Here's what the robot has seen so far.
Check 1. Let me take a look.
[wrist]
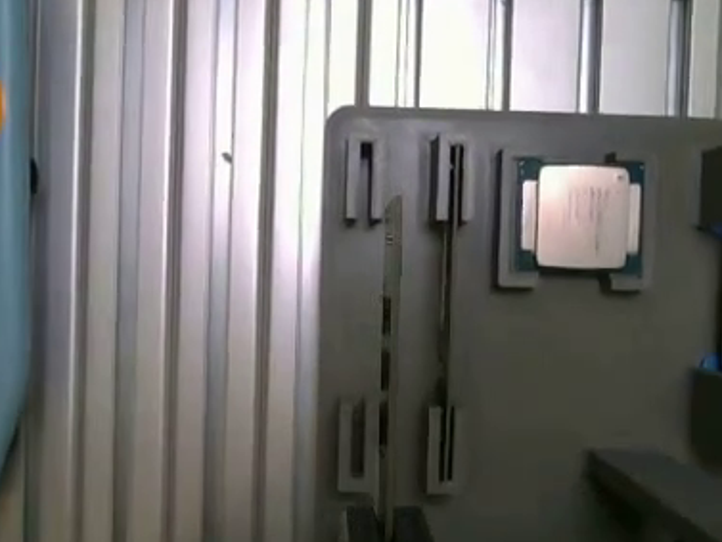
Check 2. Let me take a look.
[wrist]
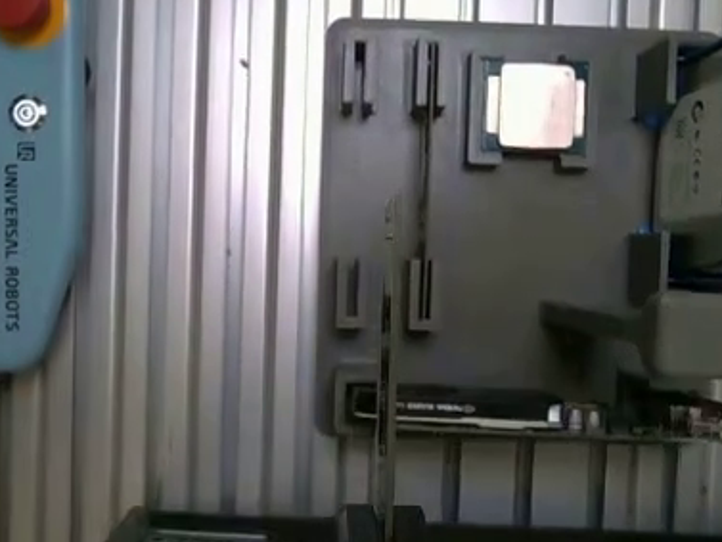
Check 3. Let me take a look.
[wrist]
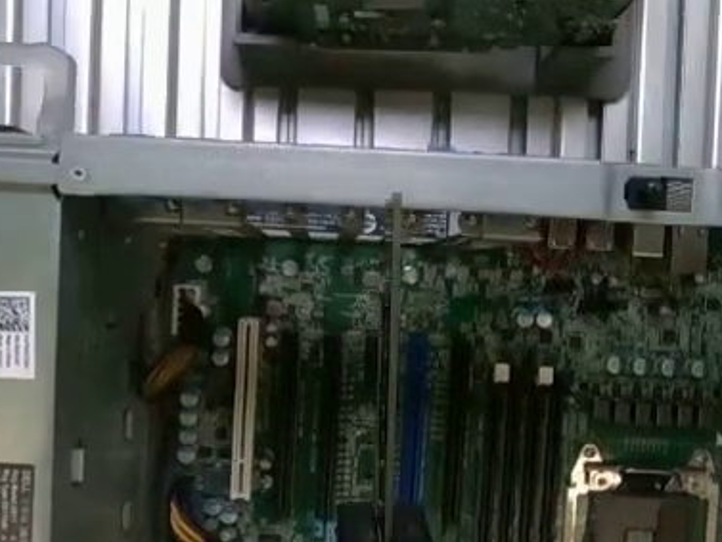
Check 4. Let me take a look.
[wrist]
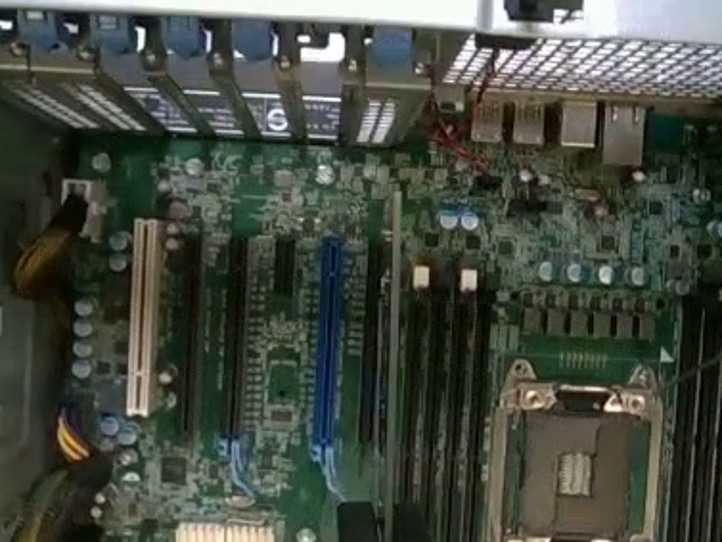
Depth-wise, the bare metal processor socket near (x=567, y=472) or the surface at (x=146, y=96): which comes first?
The surface at (x=146, y=96).
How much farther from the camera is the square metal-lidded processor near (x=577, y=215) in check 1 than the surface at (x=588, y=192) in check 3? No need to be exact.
95 millimetres.
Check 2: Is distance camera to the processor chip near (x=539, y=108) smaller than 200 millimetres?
No.
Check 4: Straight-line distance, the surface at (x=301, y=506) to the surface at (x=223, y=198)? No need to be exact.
143 millimetres.
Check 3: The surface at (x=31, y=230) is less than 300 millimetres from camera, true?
Yes.
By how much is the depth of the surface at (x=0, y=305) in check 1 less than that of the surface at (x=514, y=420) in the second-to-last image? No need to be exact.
84 millimetres.
